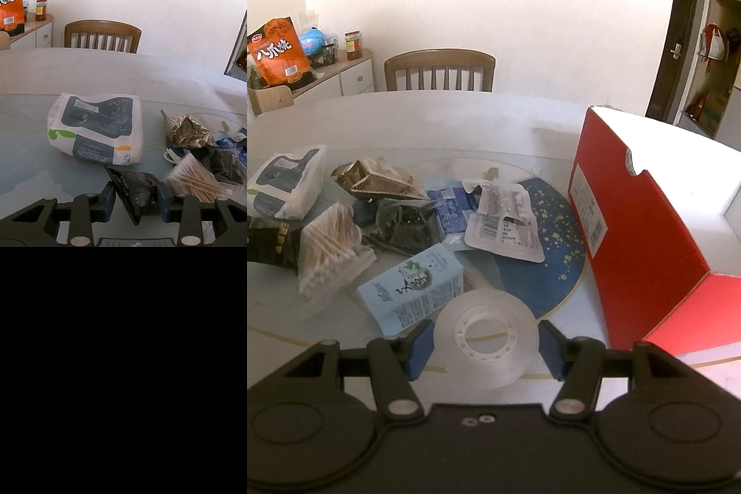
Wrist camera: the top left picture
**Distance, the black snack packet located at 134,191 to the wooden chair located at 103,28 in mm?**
roughly 1085 millimetres

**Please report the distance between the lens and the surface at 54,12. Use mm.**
It's roughly 983 millimetres from the lens.

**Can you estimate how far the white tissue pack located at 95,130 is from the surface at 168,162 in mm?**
Somewhere around 103 millimetres.

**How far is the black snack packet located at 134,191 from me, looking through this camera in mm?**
It's roughly 125 millimetres from the lens.

